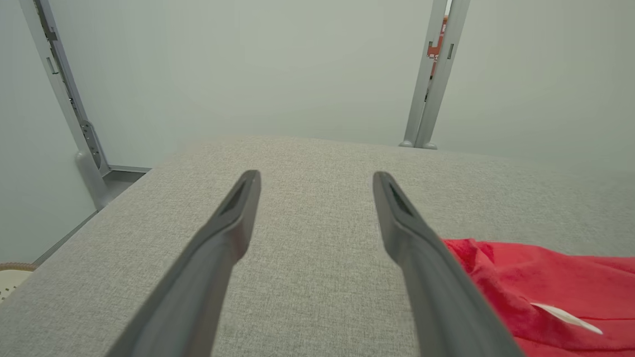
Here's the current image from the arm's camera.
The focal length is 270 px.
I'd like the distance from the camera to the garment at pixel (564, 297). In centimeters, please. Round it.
about 22 cm

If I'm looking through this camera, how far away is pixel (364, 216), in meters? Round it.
about 0.29 m

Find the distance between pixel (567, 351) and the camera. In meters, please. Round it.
about 0.18 m

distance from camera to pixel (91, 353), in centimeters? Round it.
about 18 cm

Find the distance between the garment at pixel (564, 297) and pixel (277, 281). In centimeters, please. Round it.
about 23 cm

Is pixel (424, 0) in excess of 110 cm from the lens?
no

